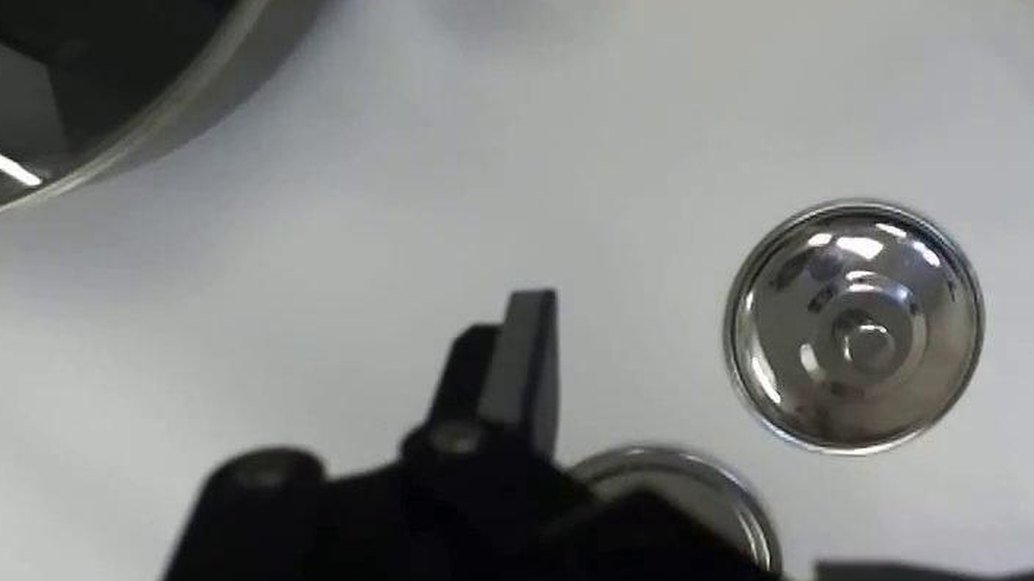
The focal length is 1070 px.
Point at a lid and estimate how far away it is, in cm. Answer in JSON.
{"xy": [855, 301], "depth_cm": 38.5}
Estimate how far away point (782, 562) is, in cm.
40.0
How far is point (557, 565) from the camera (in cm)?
9.2
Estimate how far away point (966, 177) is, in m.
0.384
